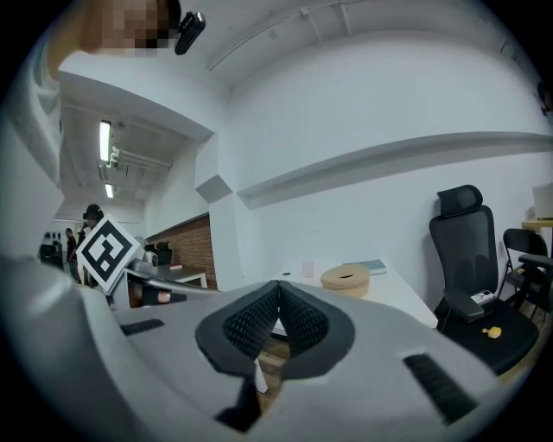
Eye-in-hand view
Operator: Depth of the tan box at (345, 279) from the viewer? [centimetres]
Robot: 46.8cm
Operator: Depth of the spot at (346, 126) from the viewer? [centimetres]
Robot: 70.6cm
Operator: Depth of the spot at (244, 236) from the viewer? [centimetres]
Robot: 113.1cm
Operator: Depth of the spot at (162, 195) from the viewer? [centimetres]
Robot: 257.4cm
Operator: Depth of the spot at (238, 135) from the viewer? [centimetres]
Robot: 120.5cm
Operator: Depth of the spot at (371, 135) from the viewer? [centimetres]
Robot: 62.9cm
